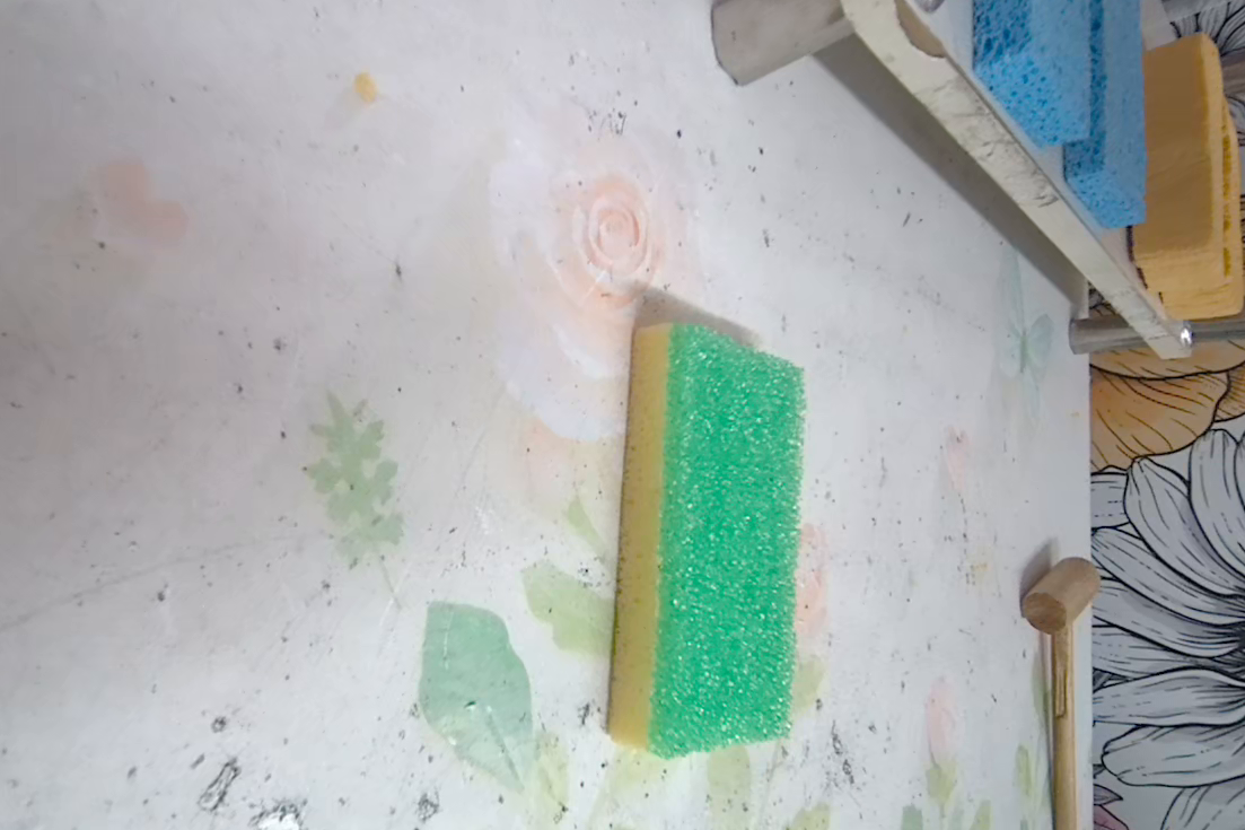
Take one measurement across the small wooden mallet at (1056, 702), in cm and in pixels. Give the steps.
Actual size ≈ 16.1 cm
Edges: (1052, 806), (1062, 561)
Size in pixels = sqrt((1062 - 1052)^2 + (806 - 561)^2) = 245 px
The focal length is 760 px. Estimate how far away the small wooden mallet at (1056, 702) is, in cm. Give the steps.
Depth = focal length * actual size / size in pixels = 760 * 16.1 / 245 = 49.9 cm
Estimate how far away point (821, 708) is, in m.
0.31
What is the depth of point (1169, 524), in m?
0.62
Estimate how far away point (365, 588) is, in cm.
17.1
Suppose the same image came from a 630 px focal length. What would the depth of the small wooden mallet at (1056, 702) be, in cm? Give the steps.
Depth = focal length * actual size / size in pixels = 630 * 16.1 / 245 = 41.4 cm
